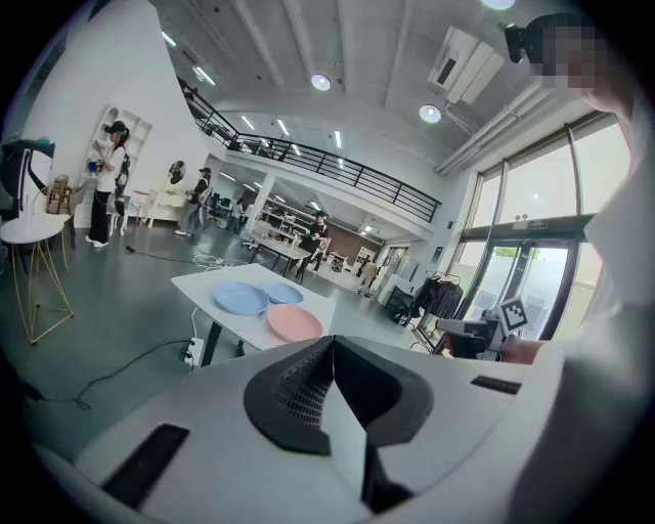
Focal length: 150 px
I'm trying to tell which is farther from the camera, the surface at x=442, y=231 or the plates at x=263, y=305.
the surface at x=442, y=231
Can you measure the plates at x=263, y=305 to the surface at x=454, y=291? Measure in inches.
121 inches
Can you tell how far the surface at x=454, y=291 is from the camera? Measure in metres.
2.33 metres
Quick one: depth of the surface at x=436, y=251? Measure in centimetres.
361 centimetres
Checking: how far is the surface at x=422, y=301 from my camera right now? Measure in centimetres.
295 centimetres
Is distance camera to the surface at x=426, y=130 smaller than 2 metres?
no
